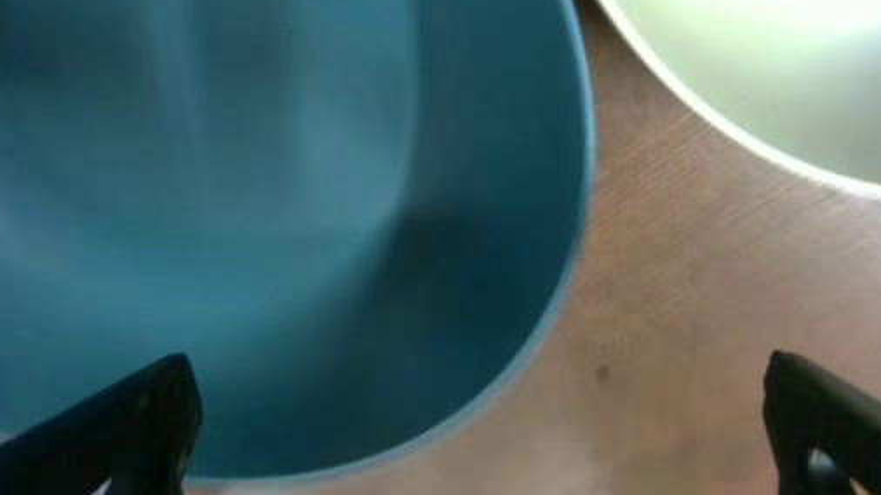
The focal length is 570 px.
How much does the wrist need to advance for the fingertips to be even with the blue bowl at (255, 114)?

3.3in

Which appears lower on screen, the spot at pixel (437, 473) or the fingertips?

The spot at pixel (437, 473)

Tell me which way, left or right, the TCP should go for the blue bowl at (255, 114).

Left

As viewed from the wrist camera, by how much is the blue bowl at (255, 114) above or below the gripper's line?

0.8in up

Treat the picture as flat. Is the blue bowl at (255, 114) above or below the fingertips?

Above

